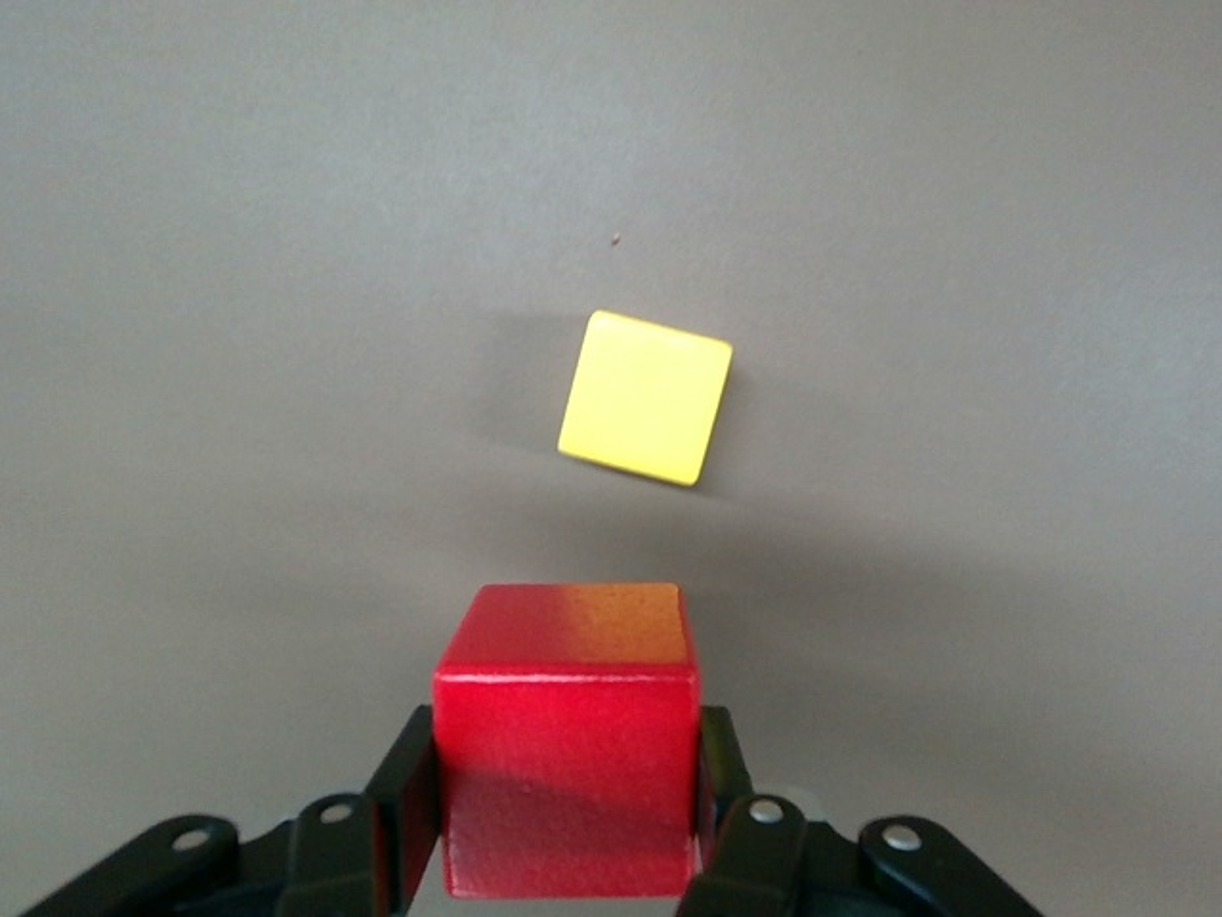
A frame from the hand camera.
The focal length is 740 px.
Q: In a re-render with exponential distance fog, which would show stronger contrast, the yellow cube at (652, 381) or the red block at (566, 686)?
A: the red block
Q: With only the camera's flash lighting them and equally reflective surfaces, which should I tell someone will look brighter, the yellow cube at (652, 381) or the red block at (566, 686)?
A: the red block
